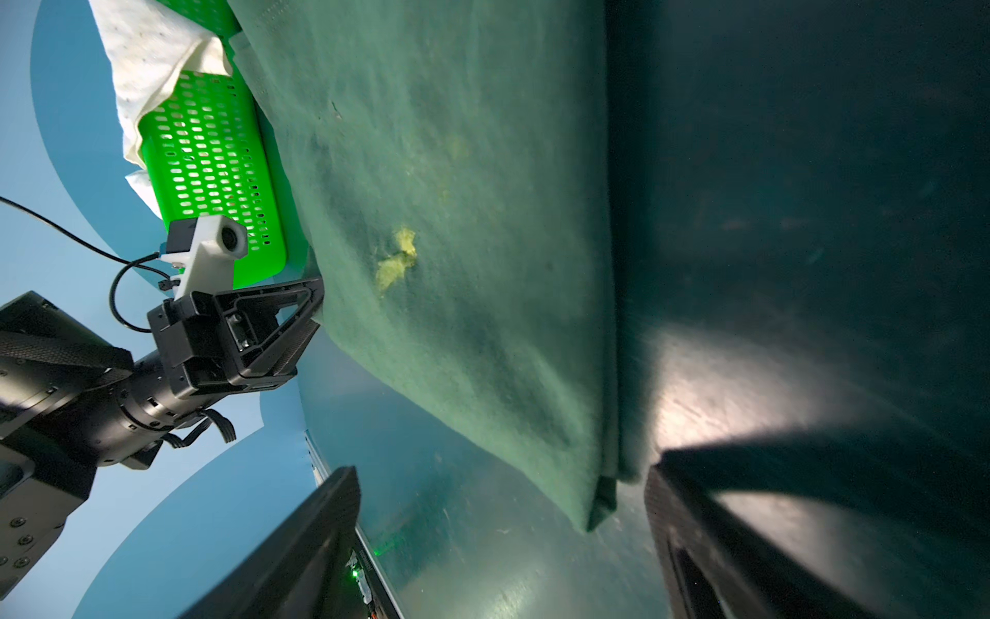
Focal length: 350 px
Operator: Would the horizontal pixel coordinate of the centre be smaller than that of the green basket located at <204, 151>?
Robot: no
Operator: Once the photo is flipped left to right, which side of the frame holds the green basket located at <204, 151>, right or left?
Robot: right
